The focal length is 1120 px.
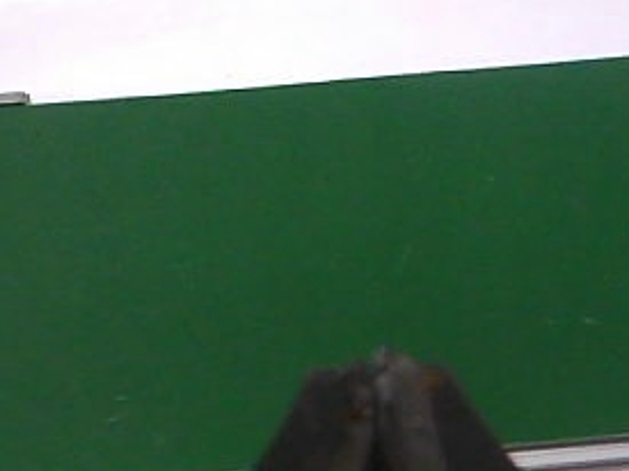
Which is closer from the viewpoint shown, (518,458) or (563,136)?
(518,458)

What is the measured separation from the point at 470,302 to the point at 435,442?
237 mm

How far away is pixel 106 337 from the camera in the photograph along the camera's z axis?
1.079 feet

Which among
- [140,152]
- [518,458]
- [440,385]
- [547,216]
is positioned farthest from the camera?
[140,152]

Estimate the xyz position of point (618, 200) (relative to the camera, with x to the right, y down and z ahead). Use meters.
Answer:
(0.096, -0.011, 0.351)

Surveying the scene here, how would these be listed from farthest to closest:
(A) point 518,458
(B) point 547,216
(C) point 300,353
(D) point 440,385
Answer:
(B) point 547,216 → (C) point 300,353 → (A) point 518,458 → (D) point 440,385

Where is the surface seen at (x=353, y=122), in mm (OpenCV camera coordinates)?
(13, -39, 380)

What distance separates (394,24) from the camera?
0.513 m

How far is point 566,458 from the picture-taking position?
298 mm

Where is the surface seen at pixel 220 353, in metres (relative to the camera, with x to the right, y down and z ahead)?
(-0.027, 0.033, 0.323)

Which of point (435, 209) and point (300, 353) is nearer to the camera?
point (300, 353)

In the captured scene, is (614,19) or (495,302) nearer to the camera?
(495,302)

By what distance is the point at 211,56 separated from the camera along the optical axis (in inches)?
19.84

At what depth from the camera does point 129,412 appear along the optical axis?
31.2 cm

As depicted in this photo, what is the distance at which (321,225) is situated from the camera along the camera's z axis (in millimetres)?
352

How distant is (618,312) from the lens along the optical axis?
12.73 inches

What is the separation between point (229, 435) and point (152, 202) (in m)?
0.091

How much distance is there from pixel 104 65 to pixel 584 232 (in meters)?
0.251

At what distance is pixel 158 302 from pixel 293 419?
0.785 ft

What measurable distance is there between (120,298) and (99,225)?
0.101ft

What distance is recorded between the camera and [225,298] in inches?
13.22

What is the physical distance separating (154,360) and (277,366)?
3.5 cm

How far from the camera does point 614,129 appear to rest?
14.60 inches
